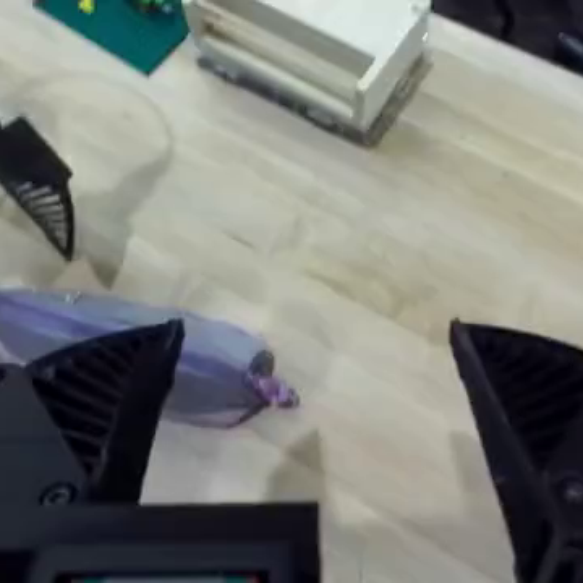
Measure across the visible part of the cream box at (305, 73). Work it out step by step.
True size ≈ 20.6 cm
Edge pixels: (216, 73), (425, 73)
Size in pixels = 425 - 216 = 209 px
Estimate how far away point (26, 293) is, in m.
0.421
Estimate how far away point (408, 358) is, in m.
0.485
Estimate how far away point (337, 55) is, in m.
0.501
